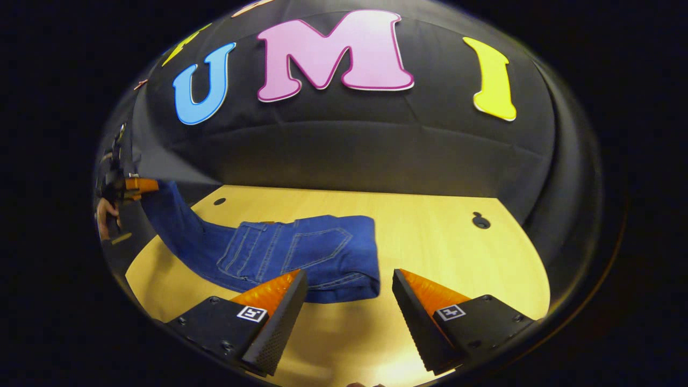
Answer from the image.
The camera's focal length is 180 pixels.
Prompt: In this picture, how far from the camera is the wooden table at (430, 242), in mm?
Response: ~315 millimeters

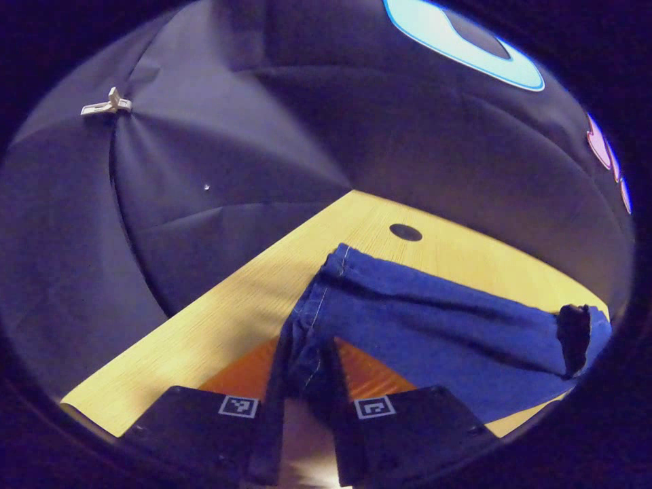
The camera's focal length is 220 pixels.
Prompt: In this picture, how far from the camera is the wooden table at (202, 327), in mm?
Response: ~152 millimeters

